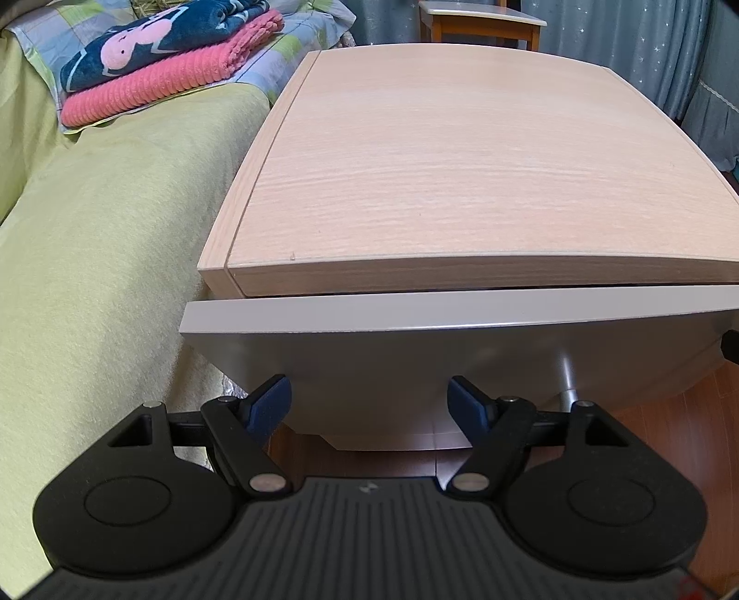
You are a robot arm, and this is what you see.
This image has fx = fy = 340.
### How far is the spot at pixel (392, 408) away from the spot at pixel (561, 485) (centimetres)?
12.4 cm

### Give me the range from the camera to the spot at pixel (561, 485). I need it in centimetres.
5.5 cm

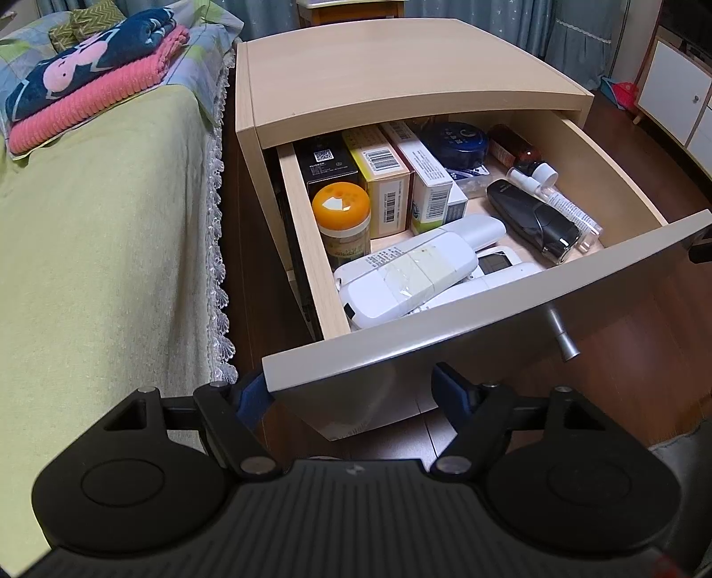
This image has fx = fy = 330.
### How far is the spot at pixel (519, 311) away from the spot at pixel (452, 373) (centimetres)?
3.8 cm

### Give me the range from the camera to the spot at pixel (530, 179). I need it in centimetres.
34.2 cm

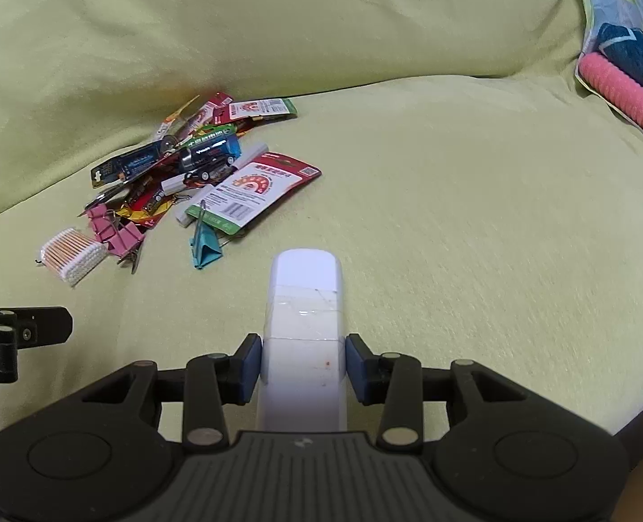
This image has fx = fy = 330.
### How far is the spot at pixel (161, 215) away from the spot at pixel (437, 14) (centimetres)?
52.7 cm

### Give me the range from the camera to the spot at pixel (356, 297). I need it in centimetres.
22.3 cm

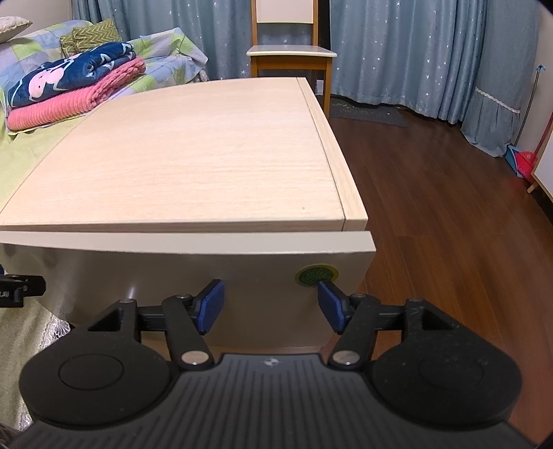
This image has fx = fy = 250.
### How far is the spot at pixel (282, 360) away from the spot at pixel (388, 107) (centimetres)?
190.5 cm

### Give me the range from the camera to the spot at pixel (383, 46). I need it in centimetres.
121.9 cm

